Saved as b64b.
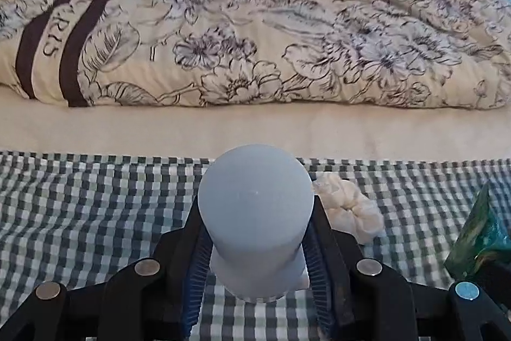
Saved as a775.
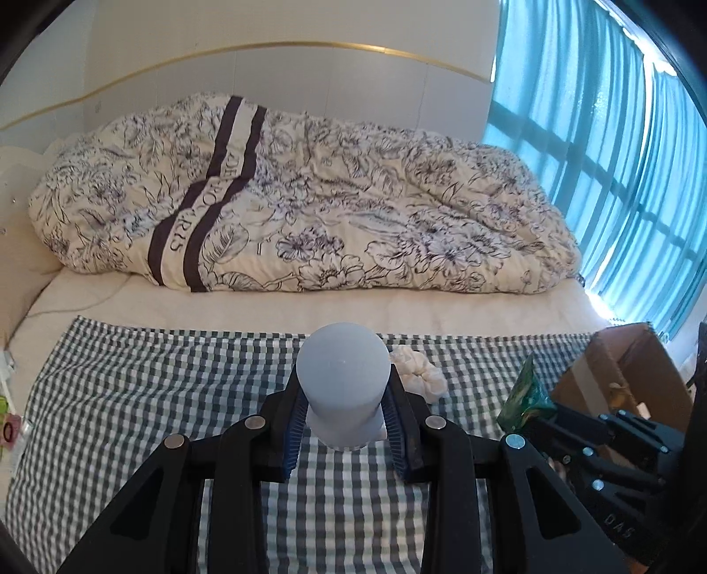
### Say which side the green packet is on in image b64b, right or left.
right

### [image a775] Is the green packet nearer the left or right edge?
right

